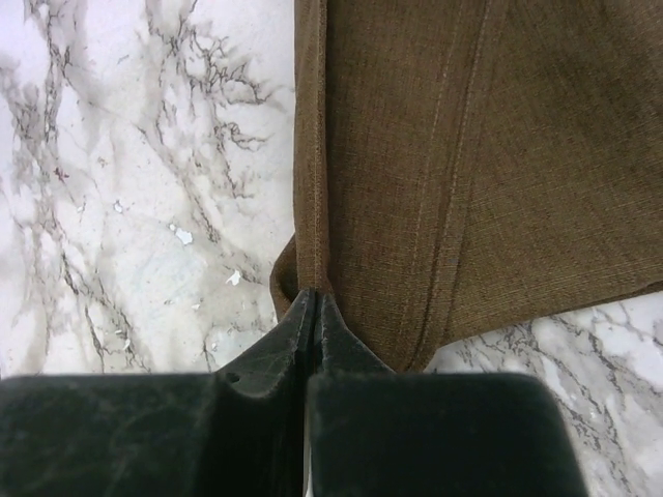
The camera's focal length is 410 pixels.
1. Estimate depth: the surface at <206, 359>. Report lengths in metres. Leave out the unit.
0.213
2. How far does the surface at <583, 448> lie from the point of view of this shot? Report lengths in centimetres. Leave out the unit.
15.7
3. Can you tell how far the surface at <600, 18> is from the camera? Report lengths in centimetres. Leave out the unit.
17.0
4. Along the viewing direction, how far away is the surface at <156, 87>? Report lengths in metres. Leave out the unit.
0.254
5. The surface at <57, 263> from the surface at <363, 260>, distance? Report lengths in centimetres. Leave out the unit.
20.2
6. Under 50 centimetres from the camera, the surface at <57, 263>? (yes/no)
yes
